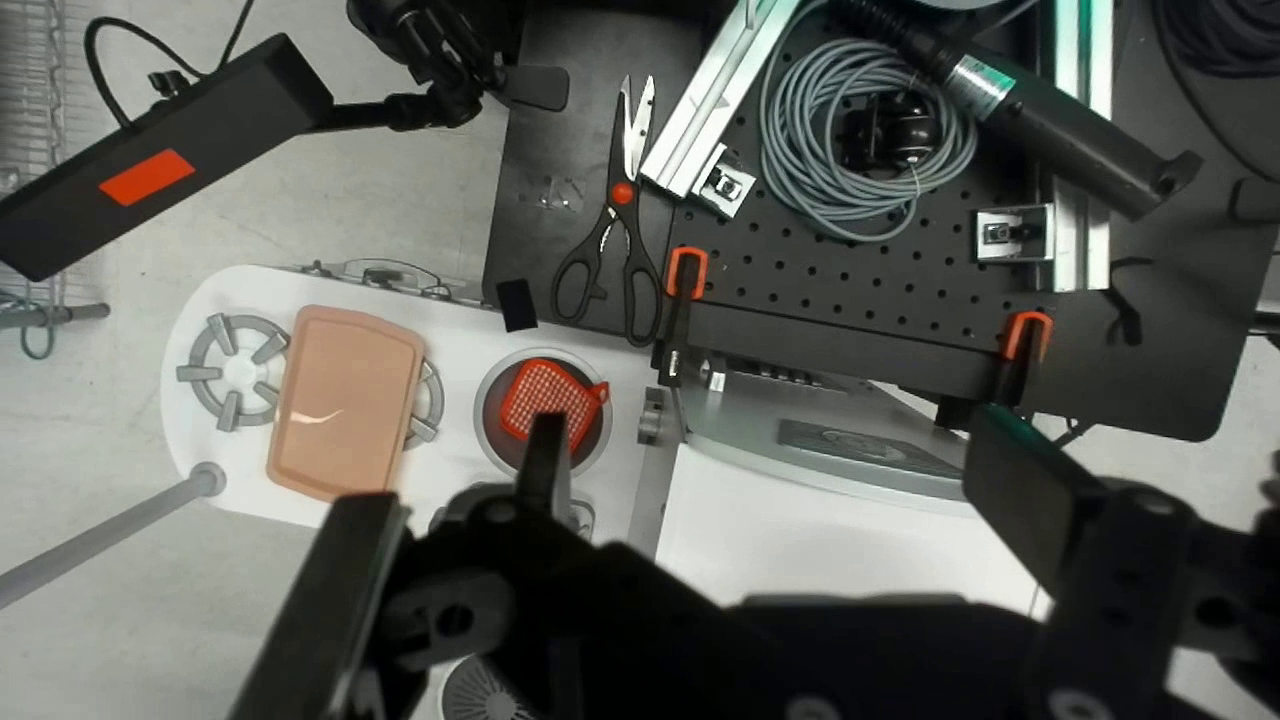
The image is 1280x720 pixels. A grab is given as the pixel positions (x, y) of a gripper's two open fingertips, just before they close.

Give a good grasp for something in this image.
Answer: [[999, 338], [1050, 351]]

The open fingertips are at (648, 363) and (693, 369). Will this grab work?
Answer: No

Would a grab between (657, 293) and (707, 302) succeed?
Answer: Yes

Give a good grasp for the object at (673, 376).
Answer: [[658, 309], [702, 317]]

